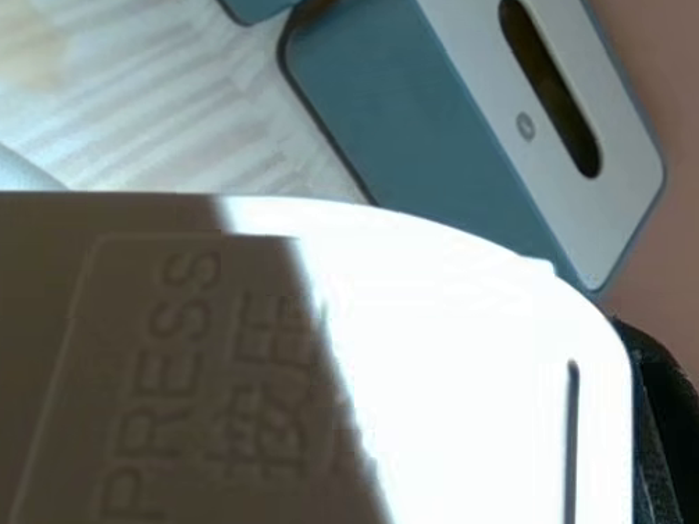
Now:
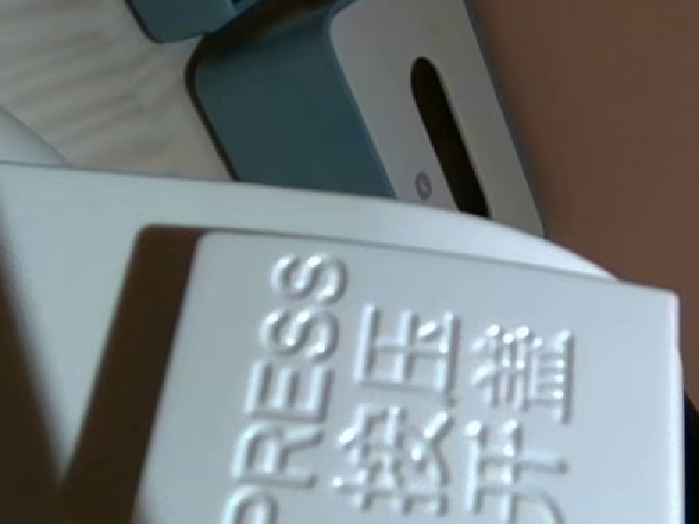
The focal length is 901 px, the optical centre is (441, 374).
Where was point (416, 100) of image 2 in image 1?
[507, 40]
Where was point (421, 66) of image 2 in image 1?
[508, 3]
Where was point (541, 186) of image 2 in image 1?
[651, 115]
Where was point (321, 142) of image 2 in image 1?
[416, 98]
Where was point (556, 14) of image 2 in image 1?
out of view
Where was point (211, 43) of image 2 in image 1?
[298, 16]
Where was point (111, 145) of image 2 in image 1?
[214, 132]
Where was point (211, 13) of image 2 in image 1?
out of view
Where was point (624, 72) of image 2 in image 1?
out of view
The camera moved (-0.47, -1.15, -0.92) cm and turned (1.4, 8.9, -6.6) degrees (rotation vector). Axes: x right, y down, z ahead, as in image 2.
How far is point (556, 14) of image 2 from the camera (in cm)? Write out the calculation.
In image 1: out of view, so can't triangulate
Estimated depth ≈ 41.7 cm
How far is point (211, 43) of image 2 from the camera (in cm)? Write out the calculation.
In image 1: (298, 16)
Lens distortion: small
Without the rotation = (298, 16) rotated by (-1.4, -8.9, 6.6) degrees = (195, 7)
Parallax in y = 7 − 43 = -36 px
Pixels from centre = 7 − 374 = -367 px
Depth = (focal length × move down − pixels from centre × move ahead) ÷ parallax = (901 × (-1.15) − (-367) × (-0.92)) ÷ (-36) = (-1036.15 − 337.64) ÷ (-36) = -1373.79 ÷ (-36) = 38.2 cm
